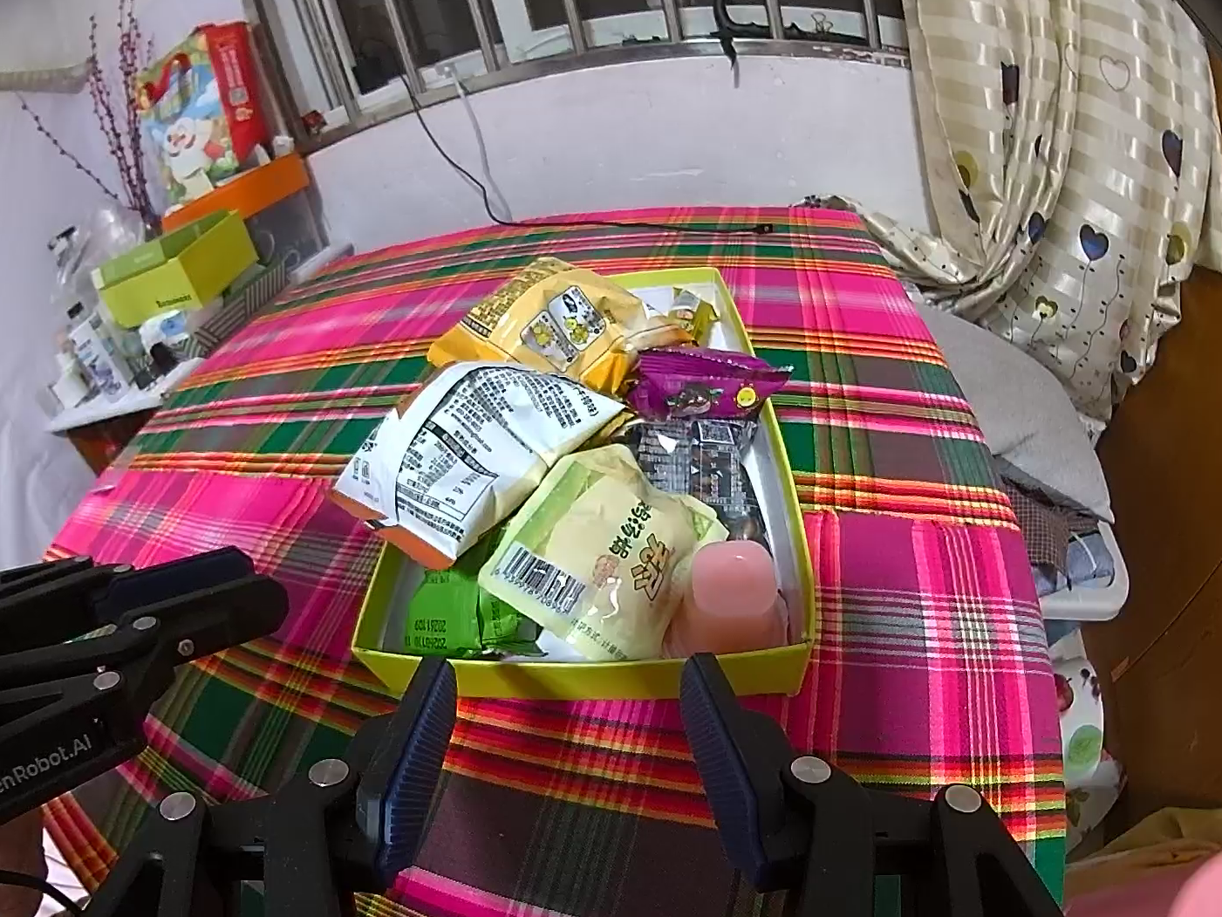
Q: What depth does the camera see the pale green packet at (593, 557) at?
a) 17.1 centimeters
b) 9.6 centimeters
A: a
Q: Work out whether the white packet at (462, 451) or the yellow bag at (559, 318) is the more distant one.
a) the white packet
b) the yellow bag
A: b
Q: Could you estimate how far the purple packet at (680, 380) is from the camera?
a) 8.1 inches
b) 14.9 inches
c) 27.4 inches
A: a
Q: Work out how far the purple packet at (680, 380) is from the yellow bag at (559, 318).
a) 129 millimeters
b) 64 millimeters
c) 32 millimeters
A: b
